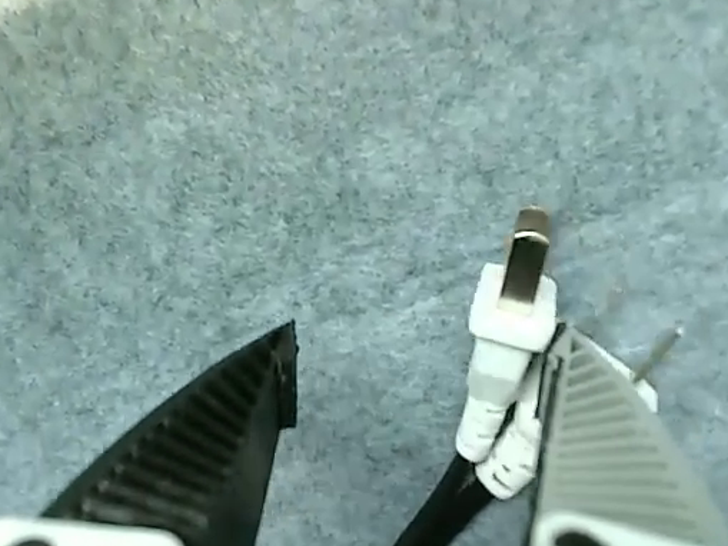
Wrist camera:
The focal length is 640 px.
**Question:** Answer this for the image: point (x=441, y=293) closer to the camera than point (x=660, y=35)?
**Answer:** No.

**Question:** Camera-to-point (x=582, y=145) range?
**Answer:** 11.9cm.

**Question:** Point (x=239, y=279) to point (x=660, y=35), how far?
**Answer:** 9.2cm.

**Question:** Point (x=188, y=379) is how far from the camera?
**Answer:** 14.9cm.

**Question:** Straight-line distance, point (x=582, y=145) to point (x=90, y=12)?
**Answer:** 9.8cm.

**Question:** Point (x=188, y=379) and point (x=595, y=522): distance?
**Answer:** 9.7cm.

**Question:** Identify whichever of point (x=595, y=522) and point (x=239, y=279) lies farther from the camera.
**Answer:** Point (x=239, y=279).

